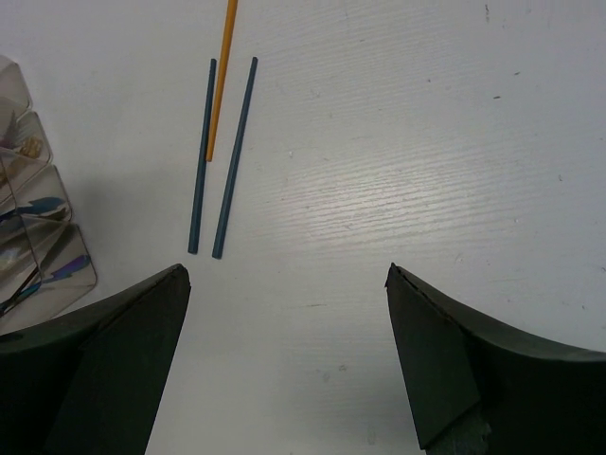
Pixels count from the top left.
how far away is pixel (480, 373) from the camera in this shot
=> ~7.2 centimeters.
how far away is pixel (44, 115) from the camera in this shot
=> ~42.5 centimeters.
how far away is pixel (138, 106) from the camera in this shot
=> ~38.2 centimeters.
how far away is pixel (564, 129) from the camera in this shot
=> ~25.6 centimeters.
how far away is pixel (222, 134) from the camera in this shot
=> ~34.6 centimeters.
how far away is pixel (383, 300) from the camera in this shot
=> ~28.4 centimeters.
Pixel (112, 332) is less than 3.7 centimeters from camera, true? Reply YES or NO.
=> NO.
